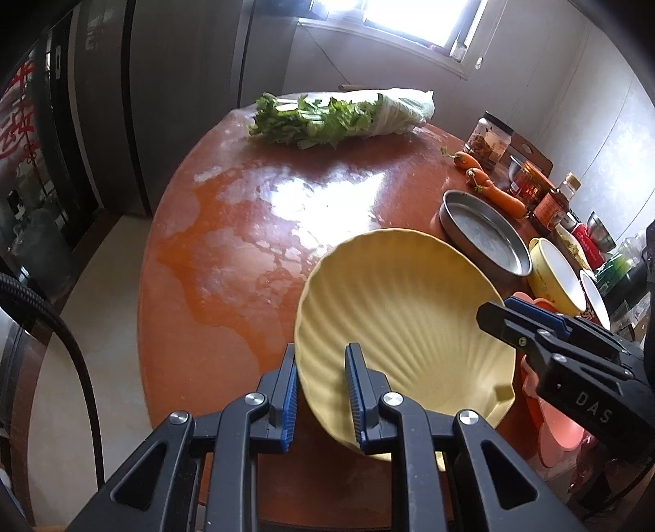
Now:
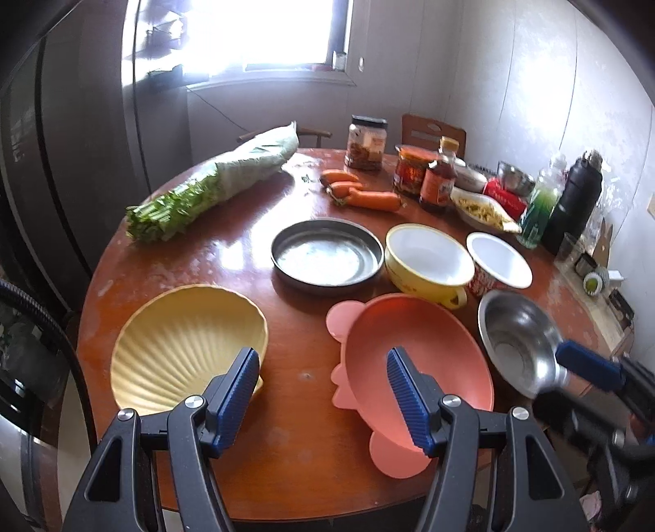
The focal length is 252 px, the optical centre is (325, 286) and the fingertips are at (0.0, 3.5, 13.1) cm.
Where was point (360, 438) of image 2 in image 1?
[524, 428]
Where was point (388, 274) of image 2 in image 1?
[532, 278]
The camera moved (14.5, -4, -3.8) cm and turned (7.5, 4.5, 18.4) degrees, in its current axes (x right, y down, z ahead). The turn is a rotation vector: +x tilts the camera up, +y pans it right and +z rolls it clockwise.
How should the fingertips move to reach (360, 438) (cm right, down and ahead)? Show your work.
Same point in image 1: (524, 428)
Lens distortion: too large to triangulate
Estimated depth ≈ 17.0 cm
Right of the camera ≈ 2.8 cm
Down from the camera ≈ 12.0 cm
From the fingertips = (right, down, depth) − fingertips = (2.8, 12.0, 17.0) − (0.0, 3.5, 13.1) = (2.8, 8.5, 3.9) cm
If I closed now, would that point be between the fingertips? no
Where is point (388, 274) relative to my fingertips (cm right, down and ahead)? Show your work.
Same point in image 1: (532, 278)
Lens distortion: too large to triangulate
Estimated depth ≈ 28.3 cm
Right of the camera ≈ 7.3 cm
Down from the camera ≈ -1.4 cm
From the fingertips = (right, down, depth) − fingertips = (7.3, -1.4, 28.3) − (0.0, 3.5, 13.1) = (7.3, -4.9, 15.2) cm
If I closed now, would that point be between the fingertips? no
